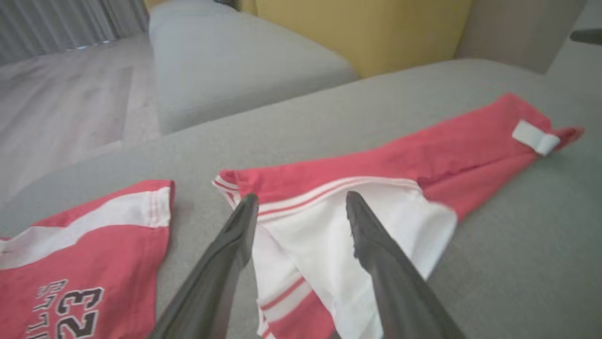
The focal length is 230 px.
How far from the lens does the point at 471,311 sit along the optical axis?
0.576ft

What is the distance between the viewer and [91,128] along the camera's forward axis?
1.14 meters

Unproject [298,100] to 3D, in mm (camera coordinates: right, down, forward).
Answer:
(-6, -144, 418)

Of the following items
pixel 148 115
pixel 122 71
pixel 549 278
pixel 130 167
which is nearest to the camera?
pixel 549 278

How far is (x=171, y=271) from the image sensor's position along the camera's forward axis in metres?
0.20

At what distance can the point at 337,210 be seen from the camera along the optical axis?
0.20 metres

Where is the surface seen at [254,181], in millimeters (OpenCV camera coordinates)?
(-43, 2, 207)

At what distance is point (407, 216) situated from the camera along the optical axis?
177 mm

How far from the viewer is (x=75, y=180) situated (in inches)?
12.24

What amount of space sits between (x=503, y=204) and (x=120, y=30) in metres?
3.82

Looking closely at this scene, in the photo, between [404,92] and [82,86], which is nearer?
[404,92]

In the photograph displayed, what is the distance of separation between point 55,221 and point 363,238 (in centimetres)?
31.7

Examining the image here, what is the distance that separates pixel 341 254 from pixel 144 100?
62.79 inches

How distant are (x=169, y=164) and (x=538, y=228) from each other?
1.411 feet

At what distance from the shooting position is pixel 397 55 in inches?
24.41

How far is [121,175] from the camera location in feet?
1.00

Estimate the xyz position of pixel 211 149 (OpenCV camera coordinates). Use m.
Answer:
(-0.126, -0.042, 0.322)

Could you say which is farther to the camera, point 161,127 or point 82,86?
point 82,86

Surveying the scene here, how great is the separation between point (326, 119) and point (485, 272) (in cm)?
26.6

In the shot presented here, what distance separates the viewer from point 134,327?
0.526ft

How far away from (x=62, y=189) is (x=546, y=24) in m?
1.04

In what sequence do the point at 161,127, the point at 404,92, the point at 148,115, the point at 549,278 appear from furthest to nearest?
the point at 148,115, the point at 161,127, the point at 404,92, the point at 549,278
